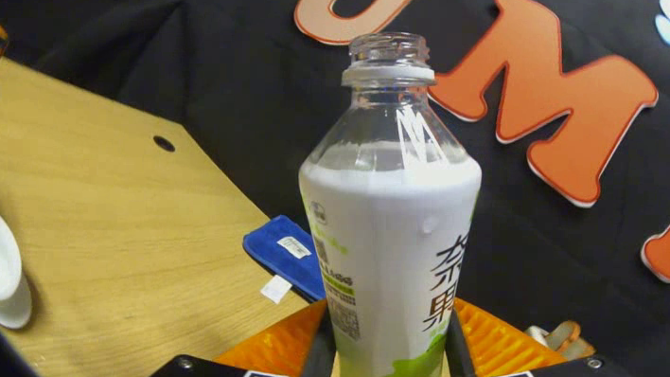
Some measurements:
pixel (414, 74) camera range: 8.2 cm
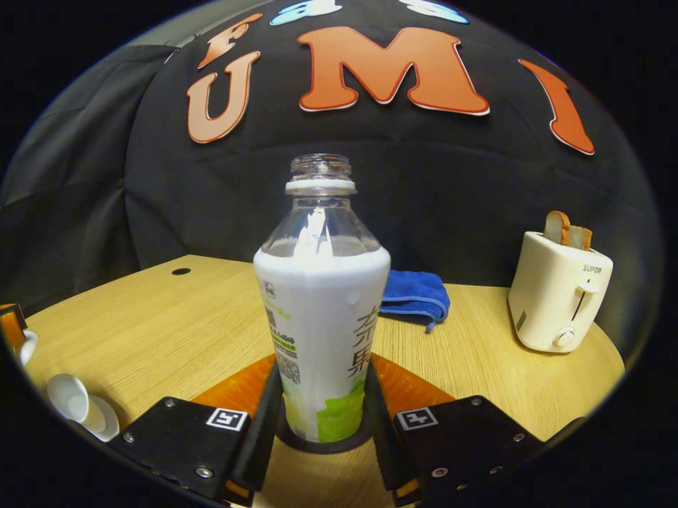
pixel (441, 345) camera range: 26.1 cm
